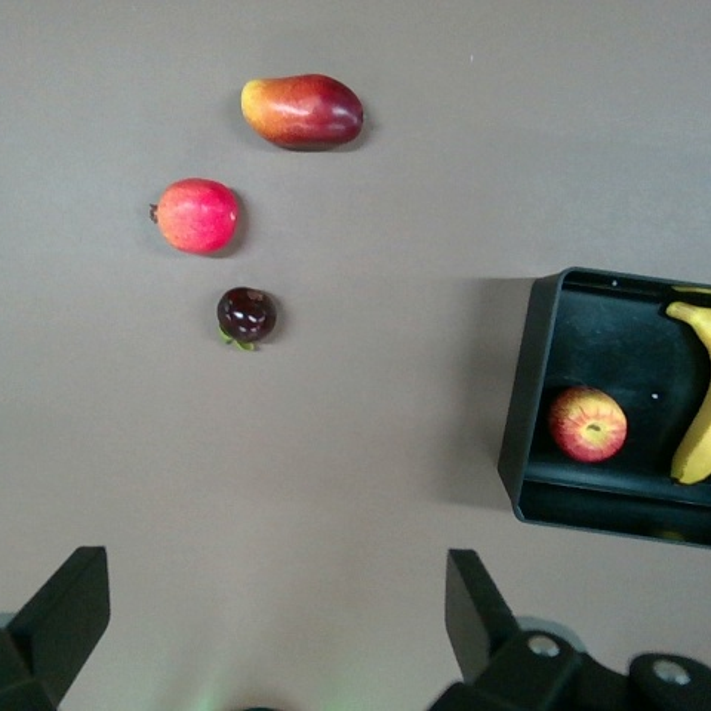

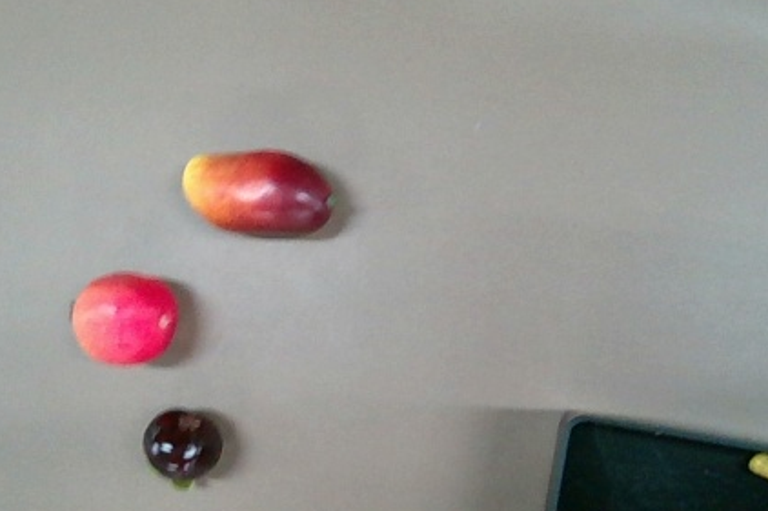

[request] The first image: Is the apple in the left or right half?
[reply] right
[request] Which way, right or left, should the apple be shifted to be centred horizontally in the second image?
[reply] right
